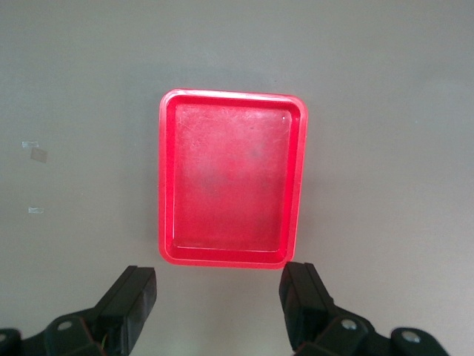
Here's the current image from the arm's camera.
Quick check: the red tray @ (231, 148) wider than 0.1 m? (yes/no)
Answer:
Yes.
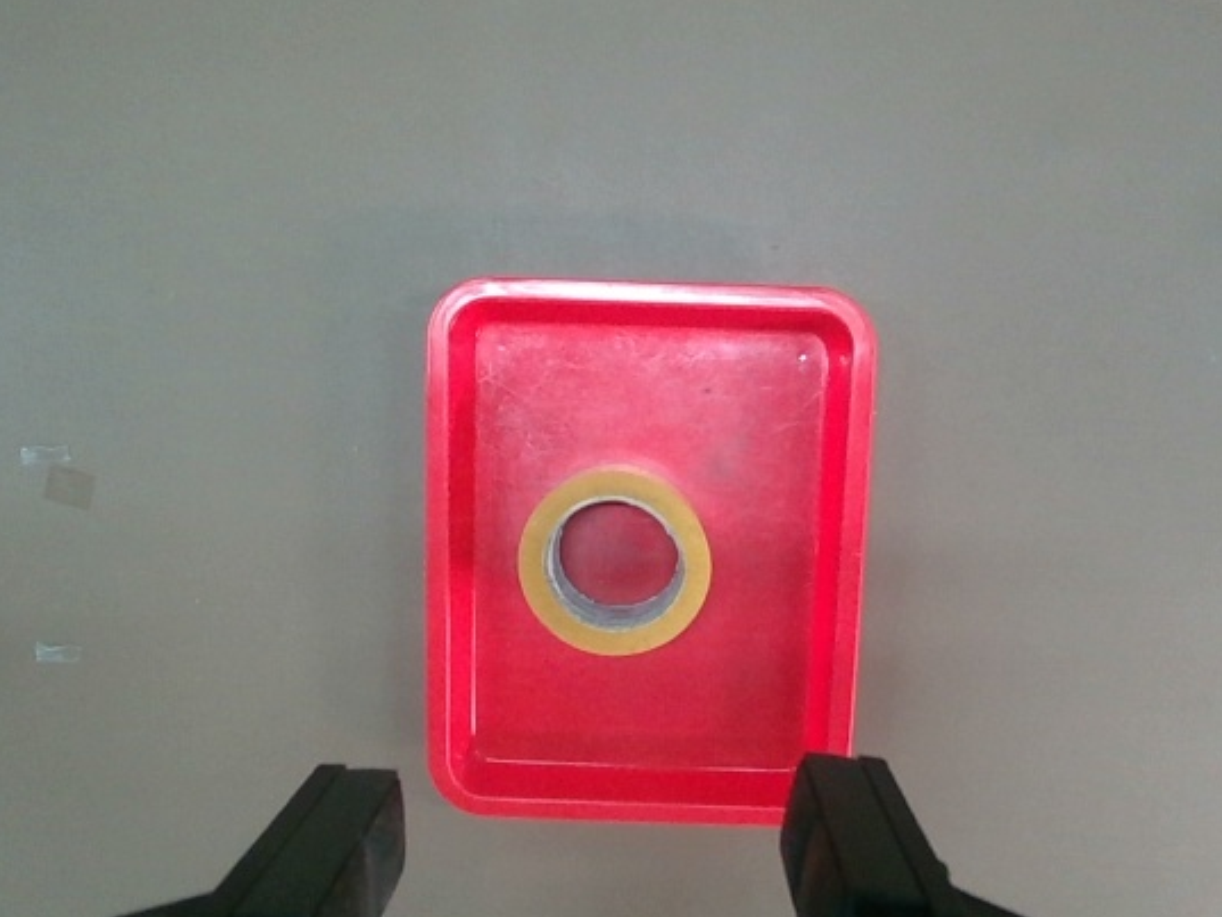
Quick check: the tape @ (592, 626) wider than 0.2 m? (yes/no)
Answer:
No.
